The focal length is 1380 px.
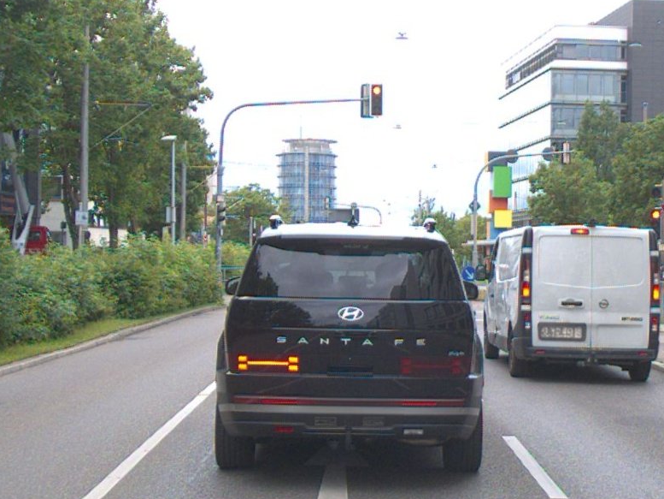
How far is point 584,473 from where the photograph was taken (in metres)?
9.85

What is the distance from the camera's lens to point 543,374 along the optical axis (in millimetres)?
18009

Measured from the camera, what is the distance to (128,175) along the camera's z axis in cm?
6459

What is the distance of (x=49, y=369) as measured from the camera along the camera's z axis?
1958 centimetres

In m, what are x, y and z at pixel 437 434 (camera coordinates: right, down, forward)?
(0.68, 1.12, 8.75)

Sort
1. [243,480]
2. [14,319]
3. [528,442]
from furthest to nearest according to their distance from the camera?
[14,319] → [528,442] → [243,480]

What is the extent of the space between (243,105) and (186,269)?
836 centimetres

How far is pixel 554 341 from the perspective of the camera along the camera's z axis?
17.2m

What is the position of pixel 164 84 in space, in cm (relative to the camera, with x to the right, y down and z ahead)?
(-761, -717, 6341)

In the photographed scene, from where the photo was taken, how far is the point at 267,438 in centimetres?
873

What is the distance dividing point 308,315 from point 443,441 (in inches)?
47.1

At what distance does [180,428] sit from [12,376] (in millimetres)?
7000

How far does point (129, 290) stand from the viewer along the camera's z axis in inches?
1213

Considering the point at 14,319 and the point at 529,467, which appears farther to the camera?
the point at 14,319

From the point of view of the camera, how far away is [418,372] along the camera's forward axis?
8.76 meters

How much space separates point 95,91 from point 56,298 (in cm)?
3410

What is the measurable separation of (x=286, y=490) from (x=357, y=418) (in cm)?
65

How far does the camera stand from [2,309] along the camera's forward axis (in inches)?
806

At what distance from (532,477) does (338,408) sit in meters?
1.68

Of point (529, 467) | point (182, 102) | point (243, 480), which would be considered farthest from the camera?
point (182, 102)

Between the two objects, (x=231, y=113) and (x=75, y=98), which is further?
(x=75, y=98)

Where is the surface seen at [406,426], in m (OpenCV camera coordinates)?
(0.47, 1.07, 8.72)

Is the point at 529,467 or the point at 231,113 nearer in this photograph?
the point at 529,467
